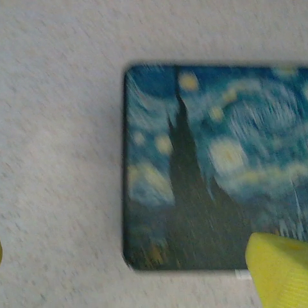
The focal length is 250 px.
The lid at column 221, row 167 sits two hundred four millimetres from the camera.
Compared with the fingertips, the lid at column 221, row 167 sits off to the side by eighty-one millimetres right.
